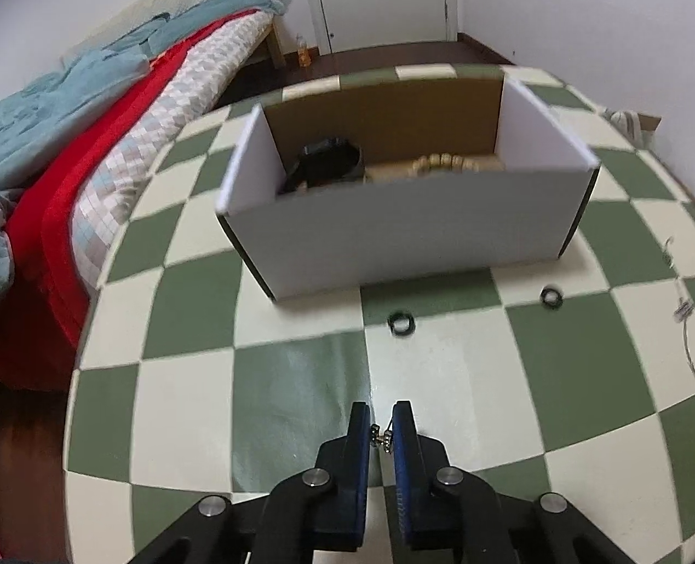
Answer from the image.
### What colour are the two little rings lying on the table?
Black

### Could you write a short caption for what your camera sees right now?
My gripper holds a tiny shiny item over a checkered tabletop, in front of an open box with accessories inside.

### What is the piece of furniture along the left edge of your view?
It's a bed with rumpled covers on it.

### I need the actual distance from the checkered table at 567,346 to the point at 302,375, not the on-screen one. Reply in plain English.
roughly 14.0 cm

